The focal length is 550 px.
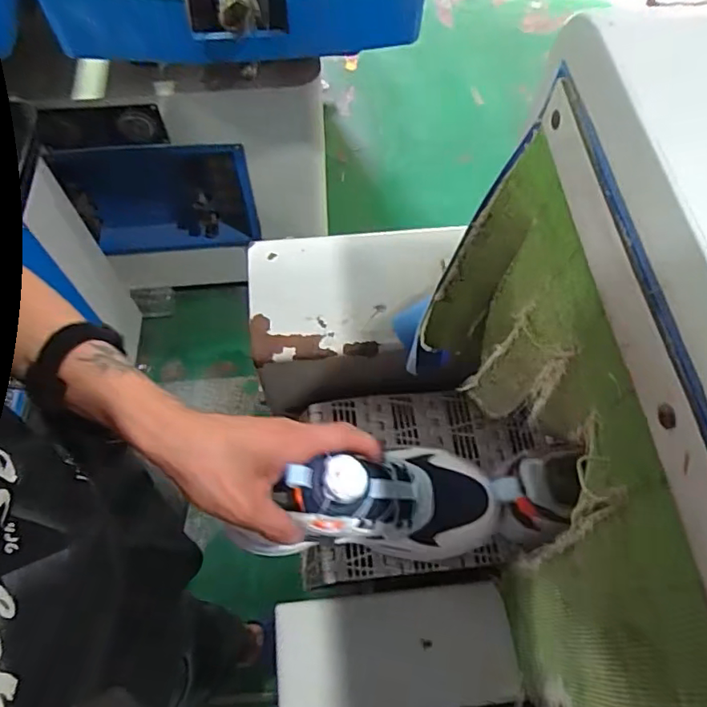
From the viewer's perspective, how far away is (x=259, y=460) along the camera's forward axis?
352 mm

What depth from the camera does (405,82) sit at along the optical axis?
195.2cm

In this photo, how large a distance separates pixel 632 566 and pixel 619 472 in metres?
0.044

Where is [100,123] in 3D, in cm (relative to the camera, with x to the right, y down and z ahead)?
(-49.0, -44.7, 106.9)

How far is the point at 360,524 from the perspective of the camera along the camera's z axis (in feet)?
1.251

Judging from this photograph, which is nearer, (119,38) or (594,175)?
(594,175)

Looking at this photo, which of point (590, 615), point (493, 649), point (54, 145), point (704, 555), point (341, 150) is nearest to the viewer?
point (704, 555)

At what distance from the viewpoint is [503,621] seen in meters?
0.421

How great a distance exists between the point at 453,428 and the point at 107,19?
763 mm

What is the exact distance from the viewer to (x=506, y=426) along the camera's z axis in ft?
1.652

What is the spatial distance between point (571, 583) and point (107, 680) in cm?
36.9

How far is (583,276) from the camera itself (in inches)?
11.50

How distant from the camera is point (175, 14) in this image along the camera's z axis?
2.557 ft

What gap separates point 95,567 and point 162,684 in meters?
0.130

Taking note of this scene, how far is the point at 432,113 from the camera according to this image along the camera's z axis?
1926mm

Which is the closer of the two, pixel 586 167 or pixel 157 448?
pixel 586 167

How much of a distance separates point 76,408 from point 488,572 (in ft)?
1.100

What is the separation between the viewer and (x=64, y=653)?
43.9cm

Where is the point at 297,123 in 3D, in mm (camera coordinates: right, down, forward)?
(-112, -462, 1110)

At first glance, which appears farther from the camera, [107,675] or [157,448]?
[107,675]

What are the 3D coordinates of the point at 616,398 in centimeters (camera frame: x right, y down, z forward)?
(12.7, 2.2, 26.7)

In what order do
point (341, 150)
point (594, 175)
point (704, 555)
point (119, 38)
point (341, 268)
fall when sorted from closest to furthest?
point (704, 555) < point (594, 175) < point (341, 268) < point (119, 38) < point (341, 150)

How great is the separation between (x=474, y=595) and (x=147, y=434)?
0.899 feet
